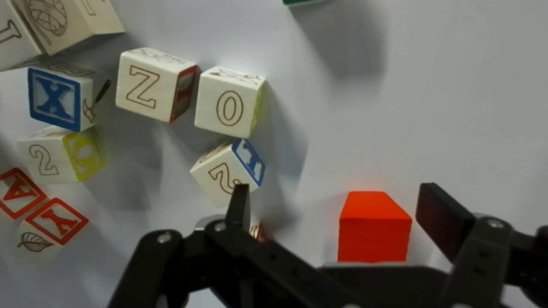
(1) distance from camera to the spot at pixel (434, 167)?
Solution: around 0.200 m
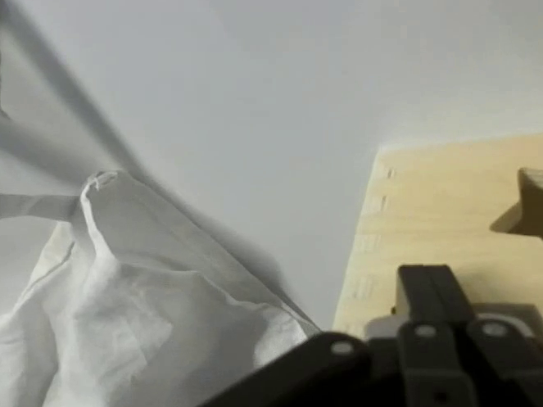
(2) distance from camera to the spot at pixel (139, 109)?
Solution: around 0.273 m
